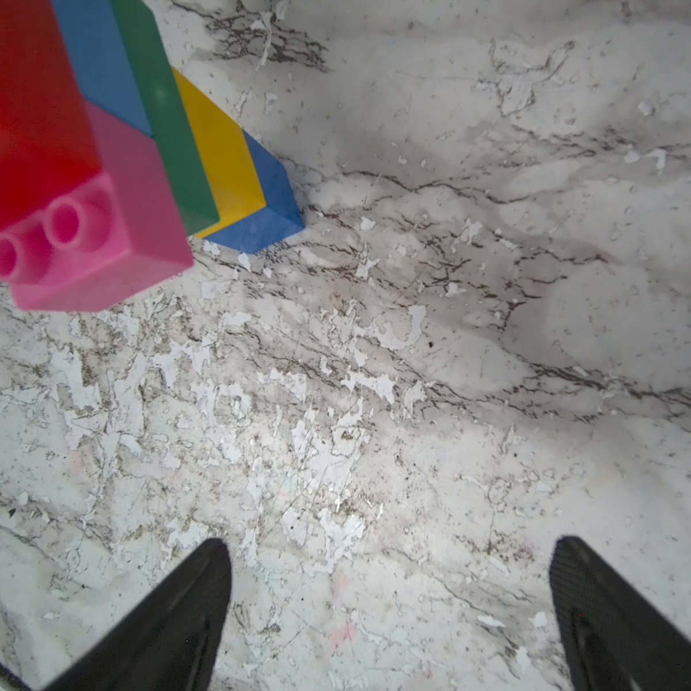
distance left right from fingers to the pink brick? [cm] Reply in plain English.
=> From here, 5.4 centimetres left.
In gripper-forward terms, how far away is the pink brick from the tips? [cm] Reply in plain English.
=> About 0.9 centimetres along the axis.
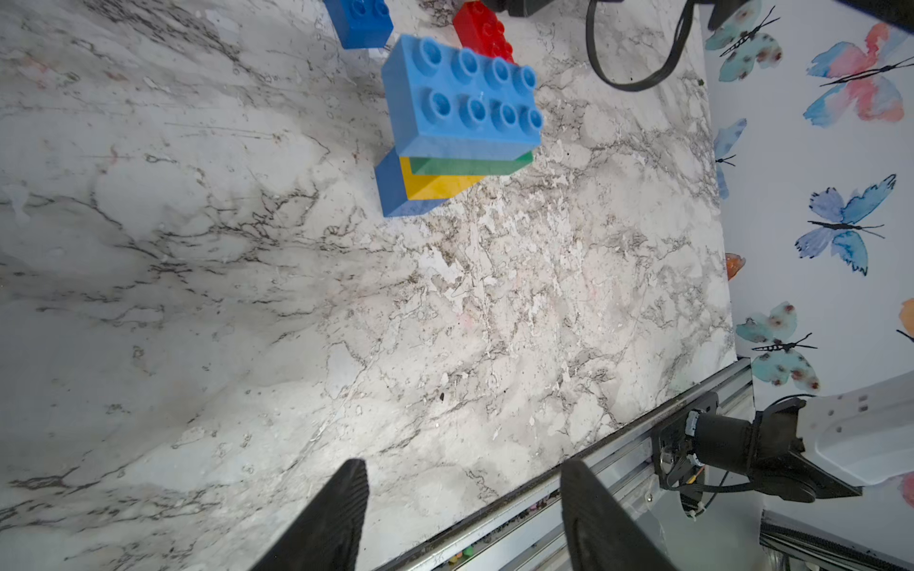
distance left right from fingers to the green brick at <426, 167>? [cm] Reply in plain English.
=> From here, 1.5 centimetres left.
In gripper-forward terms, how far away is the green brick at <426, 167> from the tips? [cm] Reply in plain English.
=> About 8.7 centimetres along the axis.
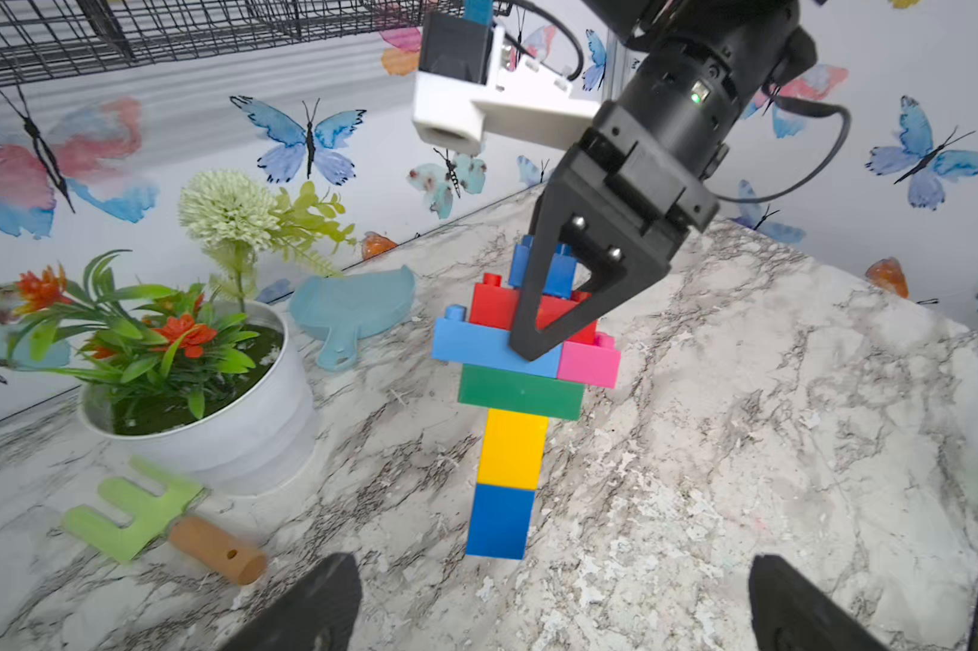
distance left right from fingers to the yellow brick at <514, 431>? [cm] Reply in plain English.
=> From here, 1.7 centimetres left.
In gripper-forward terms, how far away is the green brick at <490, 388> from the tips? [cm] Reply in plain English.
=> About 10.1 centimetres along the axis.
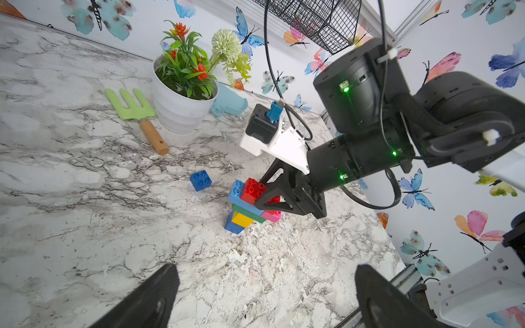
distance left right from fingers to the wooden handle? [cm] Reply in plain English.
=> From here, 22.5 centimetres left.
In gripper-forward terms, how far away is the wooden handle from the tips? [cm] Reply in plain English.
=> About 29.7 centimetres along the axis.
